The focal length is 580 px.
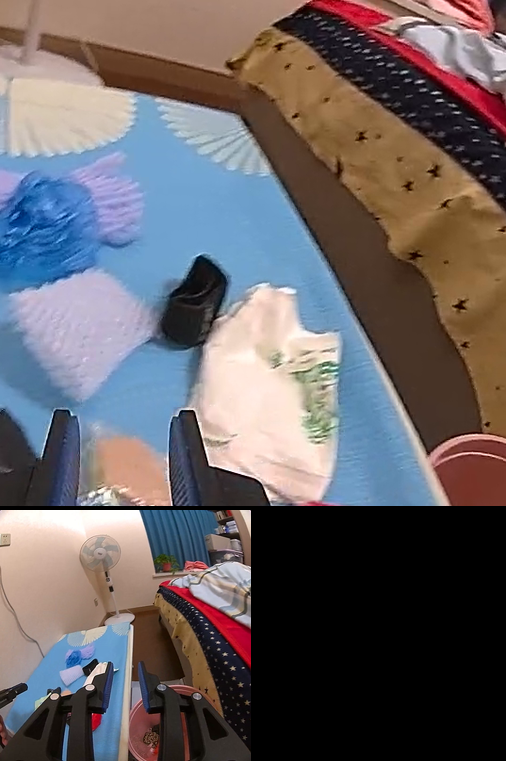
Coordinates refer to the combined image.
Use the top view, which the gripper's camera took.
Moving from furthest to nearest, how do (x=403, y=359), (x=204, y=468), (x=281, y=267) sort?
(x=403, y=359) → (x=281, y=267) → (x=204, y=468)

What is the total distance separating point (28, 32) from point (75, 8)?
23.6 centimetres

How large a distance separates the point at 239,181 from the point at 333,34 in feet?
2.02

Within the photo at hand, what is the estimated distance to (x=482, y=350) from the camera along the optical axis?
590 millimetres

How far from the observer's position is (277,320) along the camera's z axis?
36.1cm

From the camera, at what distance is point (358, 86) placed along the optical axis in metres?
0.90

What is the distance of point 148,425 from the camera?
0.929ft

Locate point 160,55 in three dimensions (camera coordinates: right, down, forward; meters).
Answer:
(-0.248, -0.572, 1.596)

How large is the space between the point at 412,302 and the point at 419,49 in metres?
0.43

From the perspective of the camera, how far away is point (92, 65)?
4.977 ft

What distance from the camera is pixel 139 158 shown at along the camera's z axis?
0.51 m

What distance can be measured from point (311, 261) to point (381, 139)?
0.43 meters

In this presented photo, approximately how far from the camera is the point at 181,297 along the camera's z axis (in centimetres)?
33.6

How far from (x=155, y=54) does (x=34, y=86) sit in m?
1.13

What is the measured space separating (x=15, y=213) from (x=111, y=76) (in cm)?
129.8

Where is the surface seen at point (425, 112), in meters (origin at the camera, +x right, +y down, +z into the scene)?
(0.239, -0.188, 0.752)

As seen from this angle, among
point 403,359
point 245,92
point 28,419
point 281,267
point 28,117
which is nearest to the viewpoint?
point 28,419

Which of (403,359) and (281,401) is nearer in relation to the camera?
(281,401)

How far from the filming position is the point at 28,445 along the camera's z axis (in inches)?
9.32

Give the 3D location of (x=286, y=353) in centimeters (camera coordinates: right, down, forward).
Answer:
(2.1, 6.2, 36.0)

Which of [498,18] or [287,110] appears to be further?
[498,18]

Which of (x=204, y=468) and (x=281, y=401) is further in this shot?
(x=281, y=401)

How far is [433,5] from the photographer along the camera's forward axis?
172.5cm
